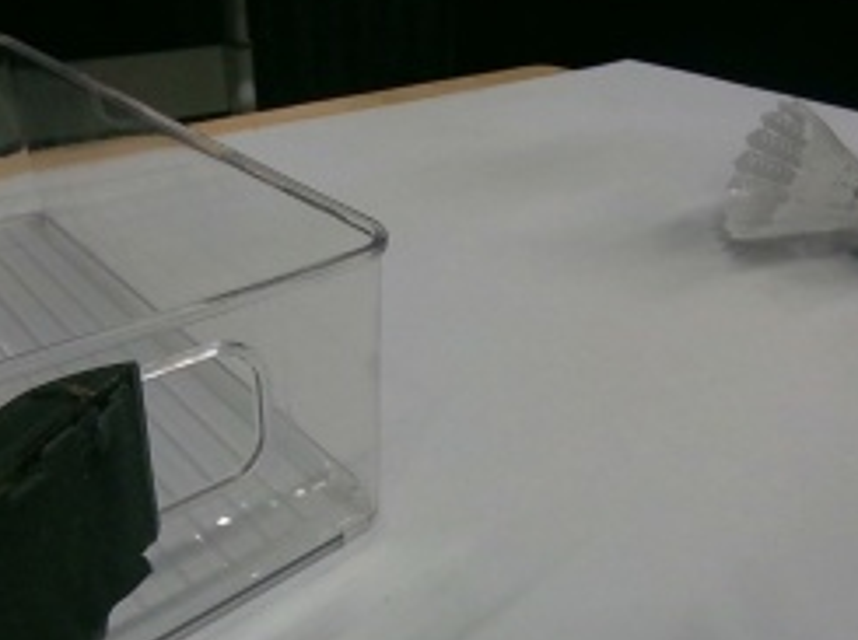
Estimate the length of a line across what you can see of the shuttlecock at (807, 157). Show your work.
True span: about 5.6 cm
Edge pixels: (804, 101), (811, 231)
Span in the image = sqrt((811 - 804)^2 + (231 - 101)^2) = 130 px
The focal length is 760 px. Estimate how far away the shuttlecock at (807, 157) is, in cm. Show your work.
Depth = focal length * true span / span in the image = 760 * 5.6 / 130 = 32.7 cm
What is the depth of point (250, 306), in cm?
13.7
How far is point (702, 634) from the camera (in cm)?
17.3
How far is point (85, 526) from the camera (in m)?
0.074
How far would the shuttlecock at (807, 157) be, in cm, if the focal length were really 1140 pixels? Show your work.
Depth = focal length * true span / span in the image = 1140 * 5.6 / 130 = 49.1 cm
